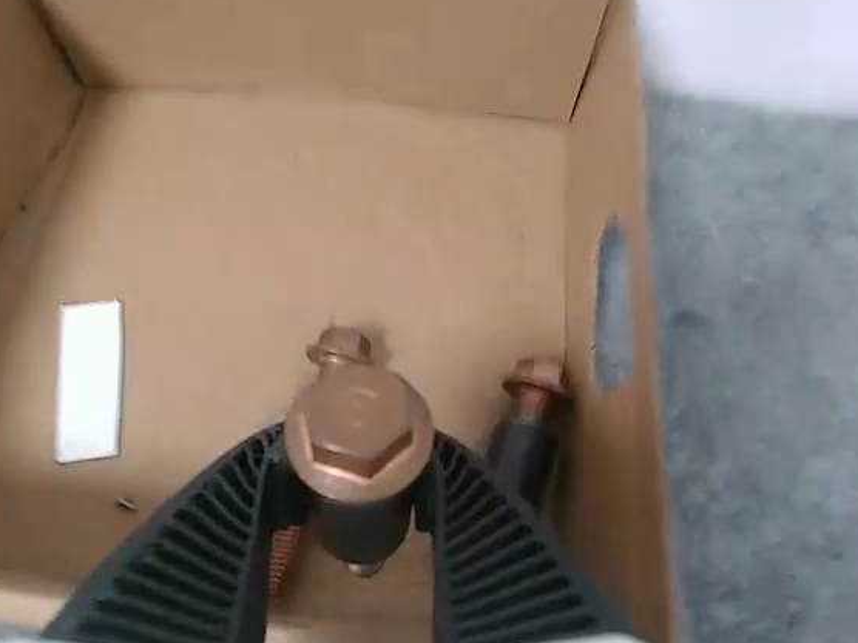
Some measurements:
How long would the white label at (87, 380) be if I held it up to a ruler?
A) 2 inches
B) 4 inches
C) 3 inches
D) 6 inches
A
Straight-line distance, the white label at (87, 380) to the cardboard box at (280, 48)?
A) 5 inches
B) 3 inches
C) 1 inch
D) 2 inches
A
